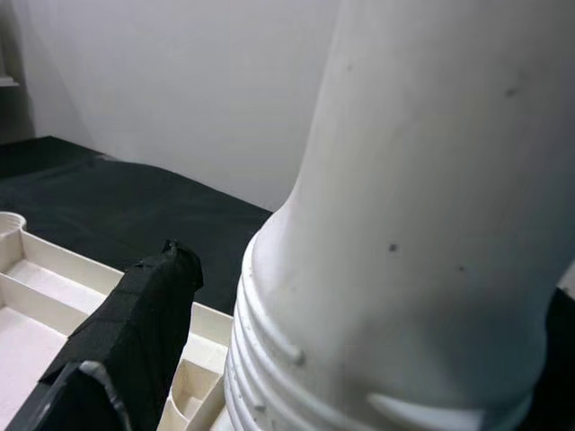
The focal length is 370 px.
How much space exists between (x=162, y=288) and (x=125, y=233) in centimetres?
38.4

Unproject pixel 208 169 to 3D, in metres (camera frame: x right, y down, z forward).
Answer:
(-0.135, -0.068, 0.583)

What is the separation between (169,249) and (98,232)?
0.383 metres

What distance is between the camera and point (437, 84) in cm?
6.7

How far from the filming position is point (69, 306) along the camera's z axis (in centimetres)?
29.6

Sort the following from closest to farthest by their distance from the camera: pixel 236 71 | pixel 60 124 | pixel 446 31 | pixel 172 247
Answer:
1. pixel 446 31
2. pixel 172 247
3. pixel 236 71
4. pixel 60 124

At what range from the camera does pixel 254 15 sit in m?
0.470

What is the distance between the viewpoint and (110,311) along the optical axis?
0.218 feet

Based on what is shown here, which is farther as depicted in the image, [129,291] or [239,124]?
[239,124]

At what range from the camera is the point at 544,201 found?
70 millimetres

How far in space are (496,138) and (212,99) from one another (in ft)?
1.700

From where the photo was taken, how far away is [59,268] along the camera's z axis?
0.340 m

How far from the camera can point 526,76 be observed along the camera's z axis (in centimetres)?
6.3

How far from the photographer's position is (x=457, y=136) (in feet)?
0.222

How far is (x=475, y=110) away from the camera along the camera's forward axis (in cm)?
6.6

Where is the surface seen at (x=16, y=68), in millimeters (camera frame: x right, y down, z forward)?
(-504, -260, 656)

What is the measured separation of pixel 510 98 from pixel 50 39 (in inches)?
29.48

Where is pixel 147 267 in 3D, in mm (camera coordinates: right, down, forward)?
(-32, 12, 81)

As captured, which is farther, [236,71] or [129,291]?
[236,71]

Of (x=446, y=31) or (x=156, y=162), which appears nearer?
(x=446, y=31)

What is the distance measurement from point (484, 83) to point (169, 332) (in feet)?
0.258

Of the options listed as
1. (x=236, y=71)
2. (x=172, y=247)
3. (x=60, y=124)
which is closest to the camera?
(x=172, y=247)

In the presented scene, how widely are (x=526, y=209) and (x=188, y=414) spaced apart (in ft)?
0.752
